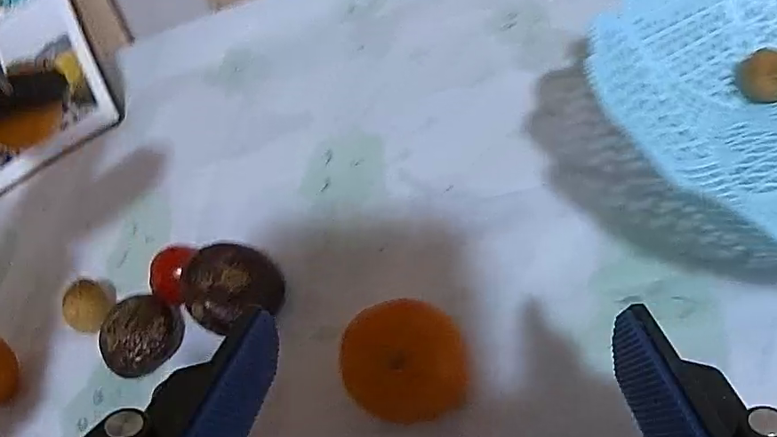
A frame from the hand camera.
(1) If the red tomato @ <167, 266> is struck on the side facing toward the small orange fruit @ <399, 353>, which way does it get knocked from the camera's view, right or left? Return JSON.
Solution: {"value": "left"}
(2) Sweeping your eyes across this photo in one direction, from which side, left or right, should you start so that the red tomato @ <167, 266> is seen before the small orange fruit @ <399, 353>? Return JSON.
Solution: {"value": "left"}
(3) Looking from the bottom of the picture upward, is the red tomato @ <167, 266> seen earlier than the small orange fruit @ <399, 353>? Return JSON.
Solution: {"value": "no"}
